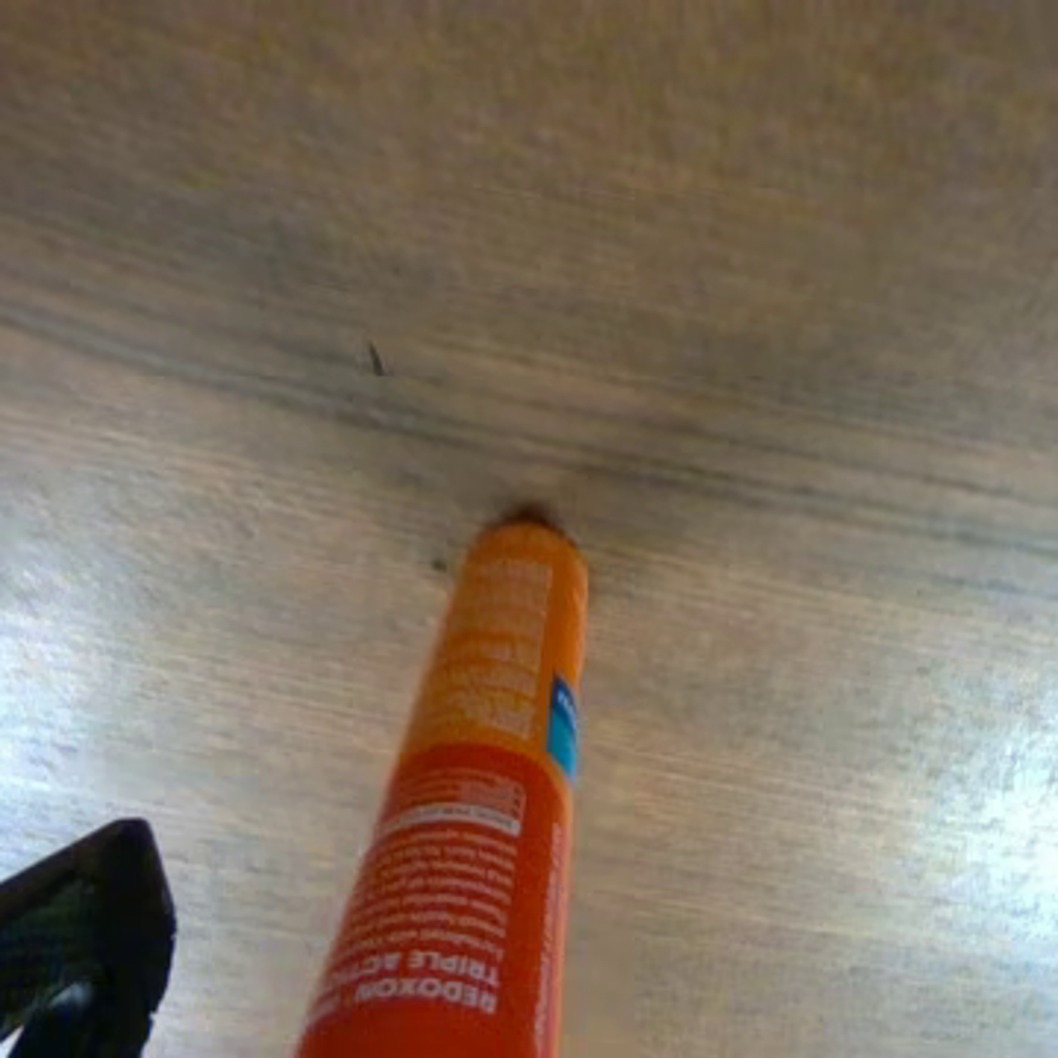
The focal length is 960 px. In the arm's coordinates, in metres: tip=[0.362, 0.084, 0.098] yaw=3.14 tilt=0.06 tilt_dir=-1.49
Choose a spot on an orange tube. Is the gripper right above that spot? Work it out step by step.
Orange tube: at (442, 980)
Where the gripper would land: (637, 495)
Error right in the image ≈ -0.019 m
Error up in the image ≈ -0.012 m
Image right, in the arm's axes = (cos(yaw), sin(yaw)) = (cos(3.14), sin(3.14)) = (-1.000, 0.002)
Image up, in the arm's axes = (-sin(yaw), cos(yaw)) = (-0.002, -1.000)
Move = error right × image right + error up × image up = -0.019 × (-1.000, 0.002) + (-0.012) × (-0.002, -1.000) = (0.019, 0.012) m
Target = tip + move = (0.362, 0.084) + (0.019, 0.012) = (0.381, 0.096) m
Distance to move = √(0.019² + 0.012²) = 0.022 m
Lined up (within 0.02 m)? 0.022 ≥ 0.02, so no
